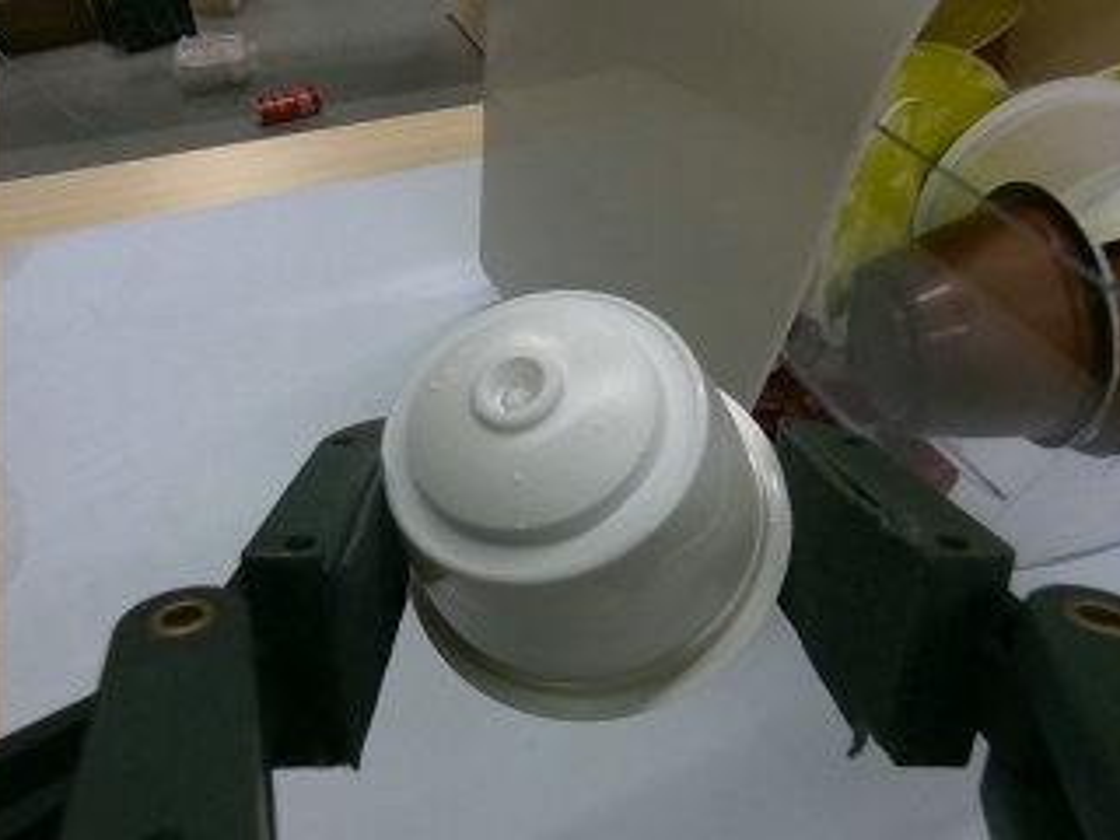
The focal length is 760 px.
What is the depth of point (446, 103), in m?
1.767
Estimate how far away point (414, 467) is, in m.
0.083
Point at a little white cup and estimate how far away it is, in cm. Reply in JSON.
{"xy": [586, 491], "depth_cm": 7.4}
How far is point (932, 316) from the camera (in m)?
0.144
